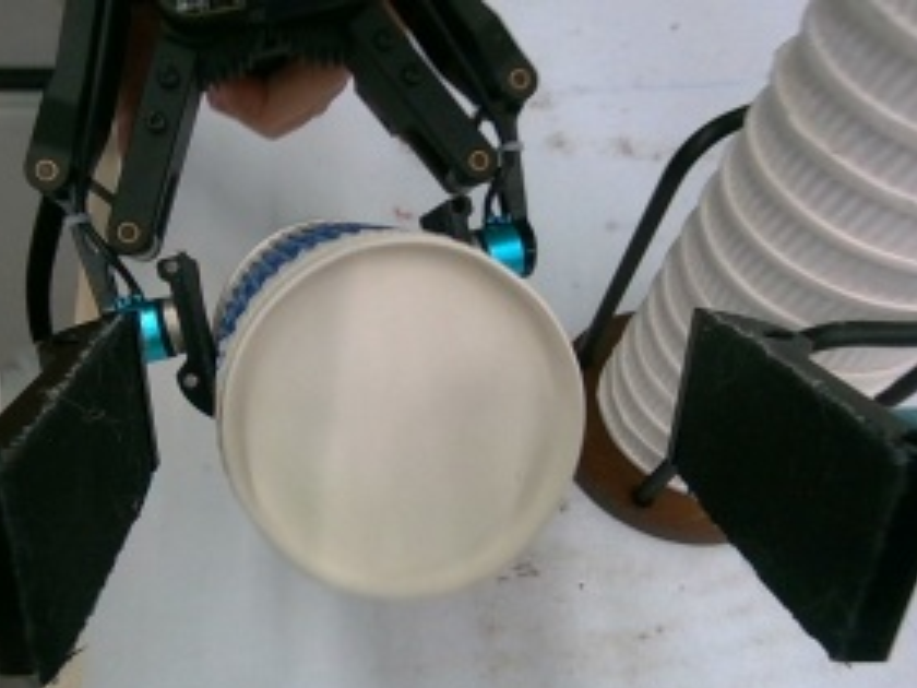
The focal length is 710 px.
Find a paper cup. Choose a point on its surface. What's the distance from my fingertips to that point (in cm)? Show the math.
Where the fingertips would meet: at (413, 433), depth ≈ 11.2 cm
Paper cup: at (401, 388), depth ≈ 12.5 cm
Ahead = object depth - fingertip depth = 12.5 - 11.2 = 1.3 cm
Right of the fingertips ≈ -0.1 cm
Down from the fingertips ≈ -0.7 cm
Straight-line distance = √(ahead² + right² + down²) = √(1.3² + (-0.1)² + (-0.7)²) = 1.5 cm
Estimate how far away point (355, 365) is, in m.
0.123
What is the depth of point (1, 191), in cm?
120.0
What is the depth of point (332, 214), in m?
0.363
